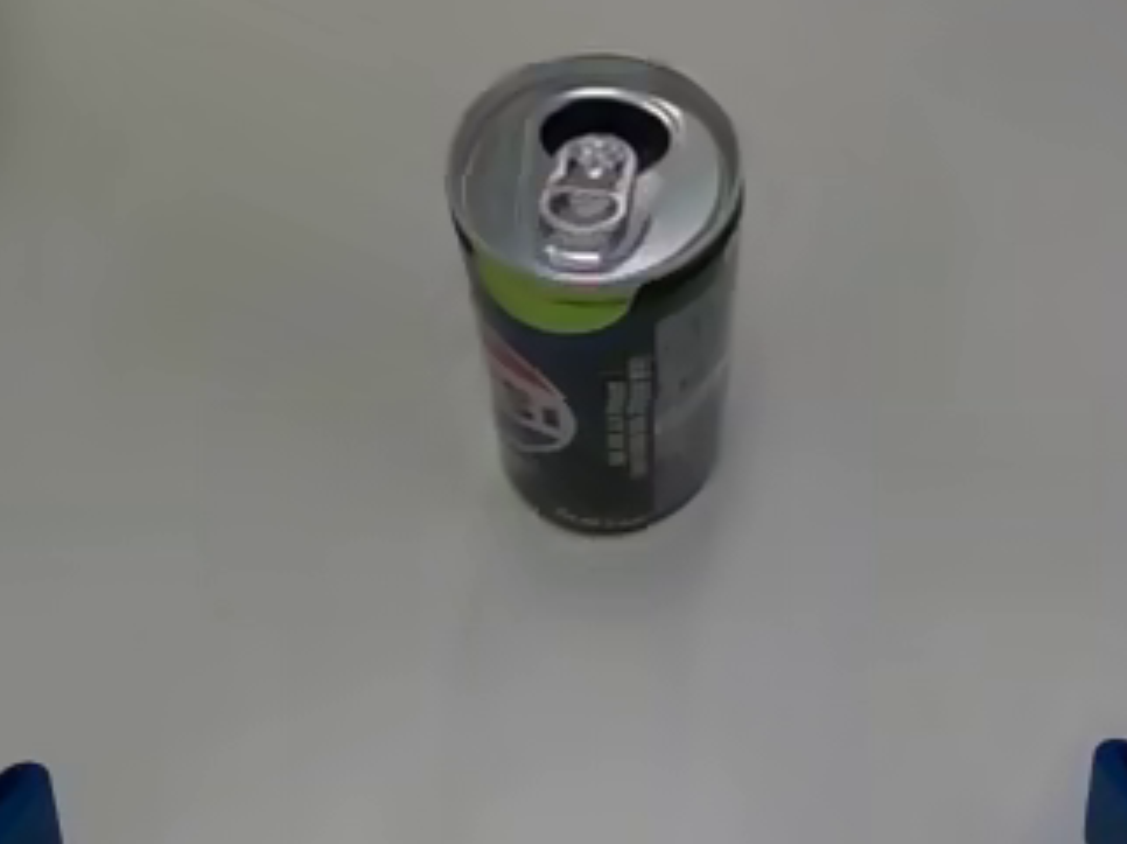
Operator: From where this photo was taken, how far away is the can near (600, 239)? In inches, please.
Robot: Approximately 9.2 in
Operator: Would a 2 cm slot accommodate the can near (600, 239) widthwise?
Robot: No
